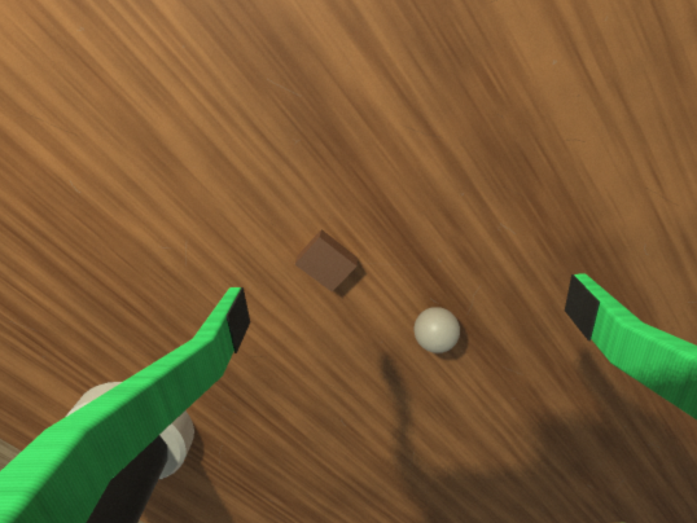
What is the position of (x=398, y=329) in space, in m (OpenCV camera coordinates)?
(0.035, 0.046, 0.276)

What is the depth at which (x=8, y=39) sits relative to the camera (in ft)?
0.668

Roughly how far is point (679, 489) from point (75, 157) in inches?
20.68

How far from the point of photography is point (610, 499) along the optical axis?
354mm

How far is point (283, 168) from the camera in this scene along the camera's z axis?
228 millimetres

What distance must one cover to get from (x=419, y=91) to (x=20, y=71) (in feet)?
0.669

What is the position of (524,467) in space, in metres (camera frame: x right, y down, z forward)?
(0.149, 0.174, 0.338)

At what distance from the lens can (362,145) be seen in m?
0.221

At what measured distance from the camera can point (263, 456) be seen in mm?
339

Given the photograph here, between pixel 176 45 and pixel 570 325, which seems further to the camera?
pixel 570 325

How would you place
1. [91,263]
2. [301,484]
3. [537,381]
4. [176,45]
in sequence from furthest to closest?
[301,484]
[537,381]
[91,263]
[176,45]

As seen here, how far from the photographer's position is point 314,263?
24.1cm

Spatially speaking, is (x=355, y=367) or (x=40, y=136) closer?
(x=40, y=136)

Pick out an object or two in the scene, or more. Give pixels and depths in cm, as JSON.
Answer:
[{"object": "block", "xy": [327, 260], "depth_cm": 24.0}, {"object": "ball", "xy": [437, 330], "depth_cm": 24.4}]

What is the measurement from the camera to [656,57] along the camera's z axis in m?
0.196

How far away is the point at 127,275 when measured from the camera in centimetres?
26.3

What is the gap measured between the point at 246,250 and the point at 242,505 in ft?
0.843

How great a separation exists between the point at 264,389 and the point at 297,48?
0.753 feet
